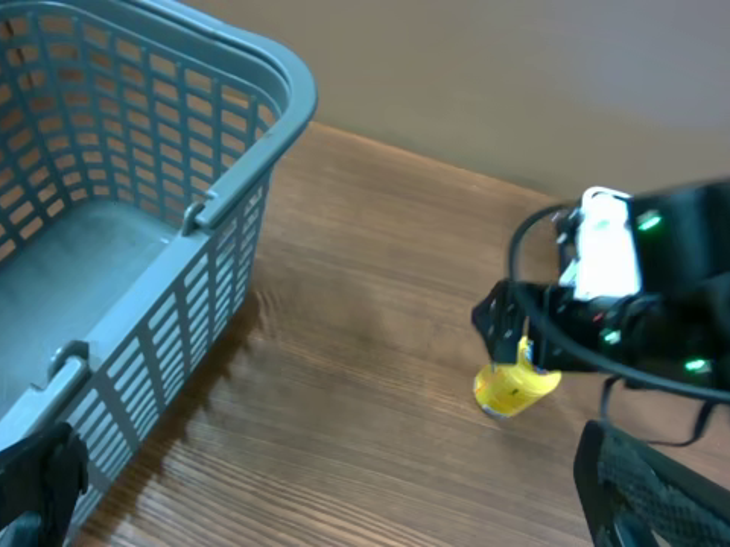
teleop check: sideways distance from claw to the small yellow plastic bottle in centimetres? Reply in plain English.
Laterally, the small yellow plastic bottle lies away from the gripper tips by 16.9 cm to the right.

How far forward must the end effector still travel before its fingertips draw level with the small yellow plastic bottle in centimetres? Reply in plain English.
The approach-axis offset between the TCP and the small yellow plastic bottle is 30.0 cm.

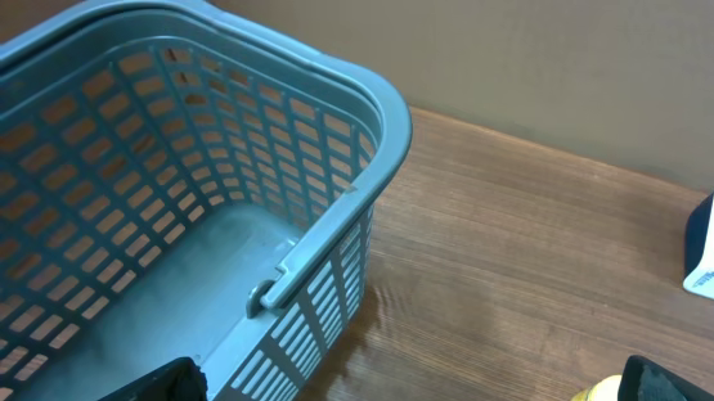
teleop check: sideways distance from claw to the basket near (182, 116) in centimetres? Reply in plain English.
Laterally, the basket lies away from the gripper tips by 22.9 cm to the left.

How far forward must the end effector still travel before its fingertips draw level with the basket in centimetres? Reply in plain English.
The approach-axis offset between the TCP and the basket is 35.0 cm.

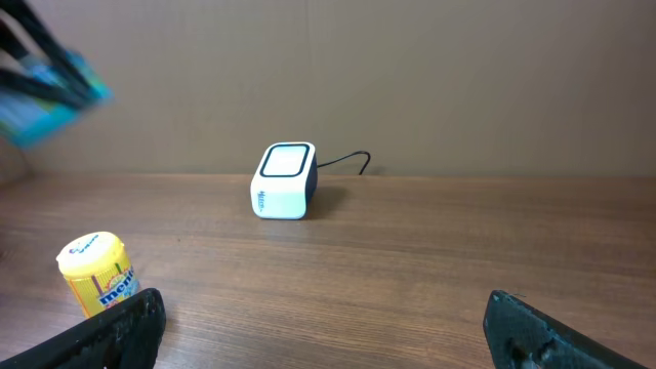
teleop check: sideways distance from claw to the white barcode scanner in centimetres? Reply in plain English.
Laterally, the white barcode scanner lies away from the gripper tips by 6.5 cm to the left.

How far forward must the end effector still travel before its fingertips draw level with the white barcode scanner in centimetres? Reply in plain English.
The approach-axis offset between the TCP and the white barcode scanner is 38.6 cm.

